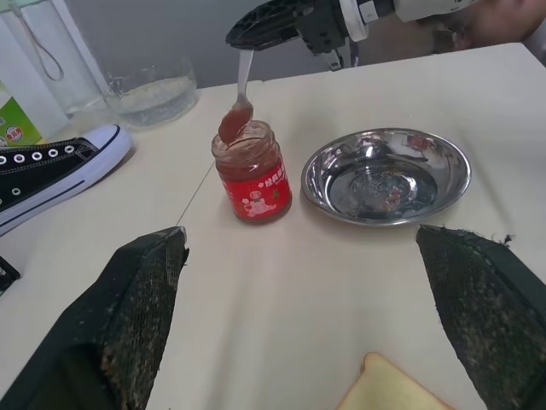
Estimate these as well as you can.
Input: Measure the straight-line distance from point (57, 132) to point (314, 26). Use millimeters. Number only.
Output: 599
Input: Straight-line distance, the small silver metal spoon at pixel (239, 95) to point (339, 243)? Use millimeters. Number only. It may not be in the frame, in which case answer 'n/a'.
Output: 154
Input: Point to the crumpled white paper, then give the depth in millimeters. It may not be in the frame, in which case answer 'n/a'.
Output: n/a
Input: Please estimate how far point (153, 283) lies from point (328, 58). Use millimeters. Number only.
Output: 264
